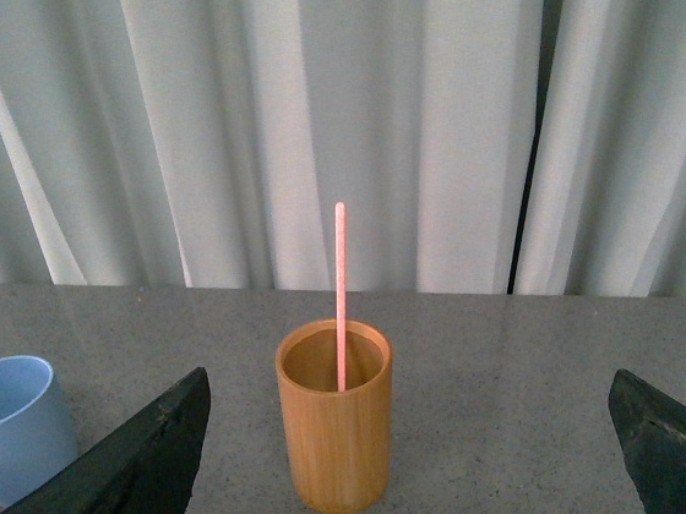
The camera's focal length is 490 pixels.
(1) In order to align with the blue cup, should the arm translate left or right?
[a] left
[b] right
Solution: [a]
(2) In the approach direction, what's the distance between the fingertips and the blue cup?
[a] 37 millimeters
[b] 60 millimeters
[c] 97 millimeters
[d] 157 millimeters
Solution: [d]
(3) Looking through the wrist camera, do I go up or down to face the blue cup head-on?
[a] down
[b] up
Solution: [a]
